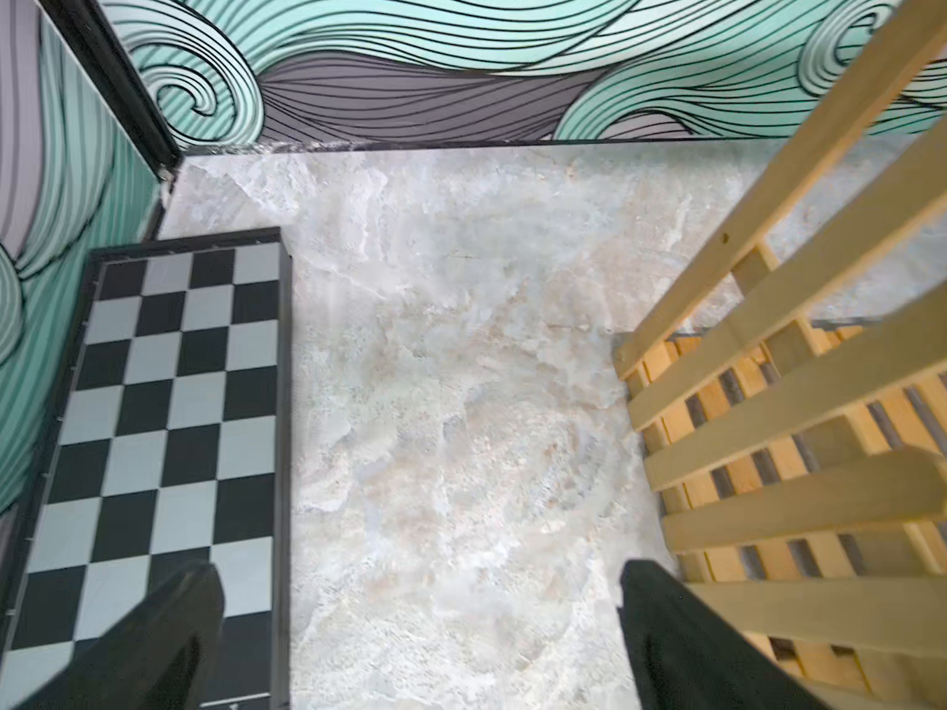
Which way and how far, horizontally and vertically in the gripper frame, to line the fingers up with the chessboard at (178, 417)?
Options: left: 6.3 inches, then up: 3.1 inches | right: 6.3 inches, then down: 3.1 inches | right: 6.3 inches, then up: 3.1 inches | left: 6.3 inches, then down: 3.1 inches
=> left: 6.3 inches, then down: 3.1 inches
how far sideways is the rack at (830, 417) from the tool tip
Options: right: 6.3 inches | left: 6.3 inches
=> right: 6.3 inches
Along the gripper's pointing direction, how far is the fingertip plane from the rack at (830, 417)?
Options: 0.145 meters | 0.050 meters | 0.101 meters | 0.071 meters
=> 0.071 meters
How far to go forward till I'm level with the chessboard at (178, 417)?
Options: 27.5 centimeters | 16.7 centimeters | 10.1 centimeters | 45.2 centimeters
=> 16.7 centimeters
